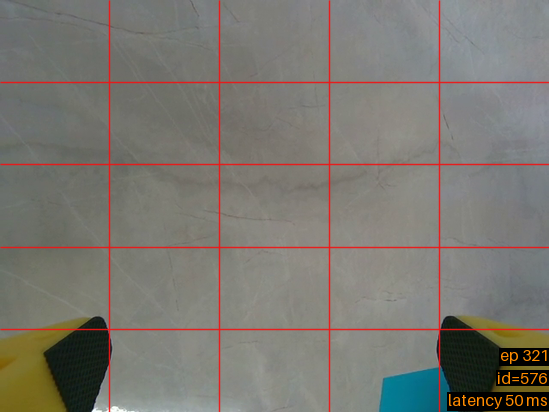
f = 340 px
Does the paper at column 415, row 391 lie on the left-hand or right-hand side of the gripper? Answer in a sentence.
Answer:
The paper at column 415, row 391 lies to the gripper's right.
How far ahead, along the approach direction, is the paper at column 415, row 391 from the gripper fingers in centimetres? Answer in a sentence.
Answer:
The fingertips would come level with the paper at column 415, row 391 after a forward move of 6.6 cm.
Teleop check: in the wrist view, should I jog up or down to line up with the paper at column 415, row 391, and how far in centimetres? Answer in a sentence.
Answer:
The tool-frame vertical offset from the gripper line to the paper at column 415, row 391 comes out to 11.9 cm down.
